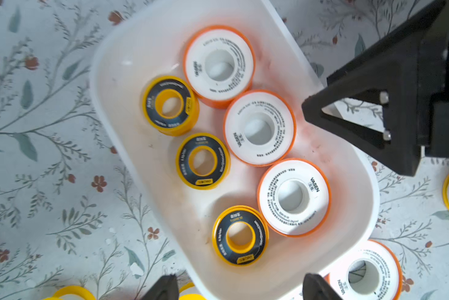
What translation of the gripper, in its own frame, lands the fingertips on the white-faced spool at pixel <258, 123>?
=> 13 millimetres right, then 32 millimetres up, then 146 millimetres forward.
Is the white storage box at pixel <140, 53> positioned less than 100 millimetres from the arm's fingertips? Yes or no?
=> No.
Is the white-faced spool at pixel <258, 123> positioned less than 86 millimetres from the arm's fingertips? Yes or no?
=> No.
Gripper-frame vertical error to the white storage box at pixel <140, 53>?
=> 92 millimetres up.
